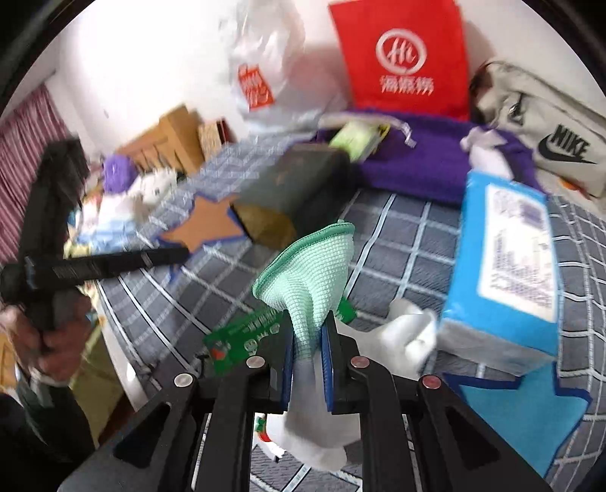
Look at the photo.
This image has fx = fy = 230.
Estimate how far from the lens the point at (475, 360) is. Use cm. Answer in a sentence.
Measured from the camera, the point at (475, 360) is 12.3 cm away.

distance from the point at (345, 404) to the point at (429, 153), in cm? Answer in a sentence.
The actual distance between the point at (345, 404) and the point at (429, 153) is close to 35.1 cm.

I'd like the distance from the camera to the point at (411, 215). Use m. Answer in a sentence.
In this image, the depth of the point at (411, 215) is roughly 0.228 m.

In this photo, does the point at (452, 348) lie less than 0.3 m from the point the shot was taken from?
yes

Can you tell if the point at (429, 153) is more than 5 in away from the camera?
yes

